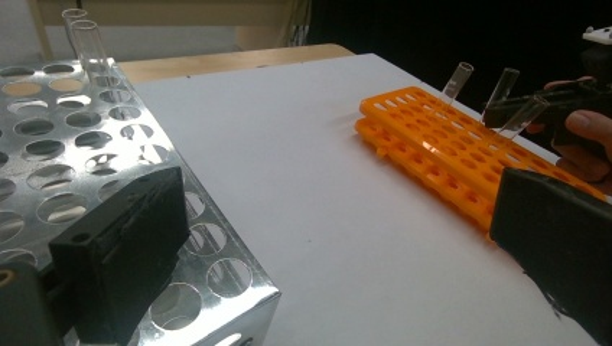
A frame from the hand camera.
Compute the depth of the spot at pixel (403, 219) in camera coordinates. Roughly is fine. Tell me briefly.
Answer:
In camera coordinates, the spot at pixel (403, 219) has a depth of 296mm.
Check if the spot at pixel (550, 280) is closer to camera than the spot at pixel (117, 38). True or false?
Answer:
true
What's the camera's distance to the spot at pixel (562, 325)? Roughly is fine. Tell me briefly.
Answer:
In this image, the depth of the spot at pixel (562, 325) is roughly 246mm.
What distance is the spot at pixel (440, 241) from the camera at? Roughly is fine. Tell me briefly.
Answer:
In camera coordinates, the spot at pixel (440, 241) has a depth of 285mm.
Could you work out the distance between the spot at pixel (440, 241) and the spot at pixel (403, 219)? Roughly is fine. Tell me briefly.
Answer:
The spot at pixel (440, 241) and the spot at pixel (403, 219) sit about 38mm from each other.
